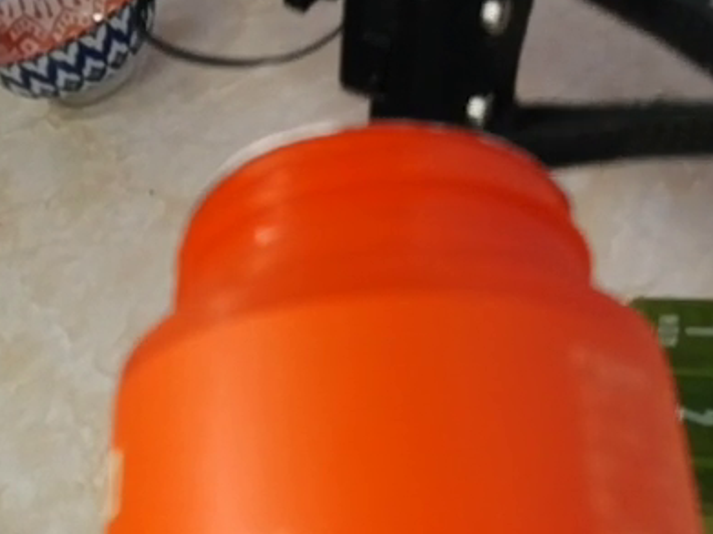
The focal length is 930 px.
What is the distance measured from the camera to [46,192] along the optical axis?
18.65 inches

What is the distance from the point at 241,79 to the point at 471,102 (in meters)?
0.333

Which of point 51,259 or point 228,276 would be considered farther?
point 51,259

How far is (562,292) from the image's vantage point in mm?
68

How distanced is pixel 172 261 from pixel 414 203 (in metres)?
0.340

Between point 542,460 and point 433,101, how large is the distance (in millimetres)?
129

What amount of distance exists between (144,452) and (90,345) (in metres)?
0.324

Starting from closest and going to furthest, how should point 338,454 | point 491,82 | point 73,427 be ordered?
1. point 338,454
2. point 491,82
3. point 73,427

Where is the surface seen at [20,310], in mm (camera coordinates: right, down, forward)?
(-151, 19, 409)

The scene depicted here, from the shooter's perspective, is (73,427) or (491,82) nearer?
(491,82)

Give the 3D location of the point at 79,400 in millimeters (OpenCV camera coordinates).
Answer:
(-108, 52, 355)

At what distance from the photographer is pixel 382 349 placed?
0.061 metres

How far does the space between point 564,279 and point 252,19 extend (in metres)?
0.500

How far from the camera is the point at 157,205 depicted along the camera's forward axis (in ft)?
1.422

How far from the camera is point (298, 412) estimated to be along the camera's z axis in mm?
60

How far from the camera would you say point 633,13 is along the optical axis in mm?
160

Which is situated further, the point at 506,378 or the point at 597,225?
the point at 597,225

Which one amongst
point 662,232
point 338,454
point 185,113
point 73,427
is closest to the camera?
point 338,454

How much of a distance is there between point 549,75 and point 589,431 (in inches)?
14.68

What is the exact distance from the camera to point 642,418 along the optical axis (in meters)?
0.065

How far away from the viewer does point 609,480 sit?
0.196 feet

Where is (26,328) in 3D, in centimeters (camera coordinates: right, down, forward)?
(-14.5, 2.7, 39.8)

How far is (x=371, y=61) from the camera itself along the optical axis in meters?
0.204
